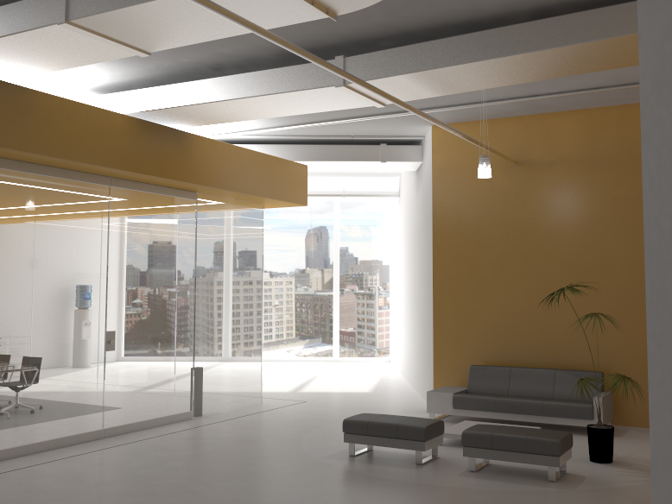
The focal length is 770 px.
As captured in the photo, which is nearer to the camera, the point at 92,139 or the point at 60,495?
the point at 60,495

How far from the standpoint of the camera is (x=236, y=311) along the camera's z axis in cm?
1204

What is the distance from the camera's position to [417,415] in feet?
37.7

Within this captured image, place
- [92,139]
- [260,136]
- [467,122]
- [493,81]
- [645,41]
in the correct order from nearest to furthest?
[645,41] < [493,81] < [92,139] < [467,122] < [260,136]

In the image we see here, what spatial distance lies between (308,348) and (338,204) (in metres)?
3.86

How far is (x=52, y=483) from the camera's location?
289 inches

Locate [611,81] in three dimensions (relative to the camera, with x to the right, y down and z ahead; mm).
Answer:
(3492, -2159, 9647)

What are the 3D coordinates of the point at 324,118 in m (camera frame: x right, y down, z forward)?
(-0.18, -2.06, 11.79)

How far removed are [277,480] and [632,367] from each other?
563 cm

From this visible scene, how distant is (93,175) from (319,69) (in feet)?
10.8

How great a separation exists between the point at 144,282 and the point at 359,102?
12.7ft

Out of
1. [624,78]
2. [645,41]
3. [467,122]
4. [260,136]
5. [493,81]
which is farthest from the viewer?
[260,136]

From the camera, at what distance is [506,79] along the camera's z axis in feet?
26.1

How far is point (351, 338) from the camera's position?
2010cm

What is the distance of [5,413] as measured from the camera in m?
8.38

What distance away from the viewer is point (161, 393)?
1053 centimetres

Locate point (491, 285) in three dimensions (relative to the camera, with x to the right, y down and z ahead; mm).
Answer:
(2353, 503, 11660)

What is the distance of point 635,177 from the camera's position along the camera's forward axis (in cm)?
1072

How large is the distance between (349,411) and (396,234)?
23.4ft

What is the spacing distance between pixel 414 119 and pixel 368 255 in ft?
28.5

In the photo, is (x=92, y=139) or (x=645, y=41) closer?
(x=645, y=41)

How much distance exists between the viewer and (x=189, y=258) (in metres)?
11.1

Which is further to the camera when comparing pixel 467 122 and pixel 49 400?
pixel 467 122
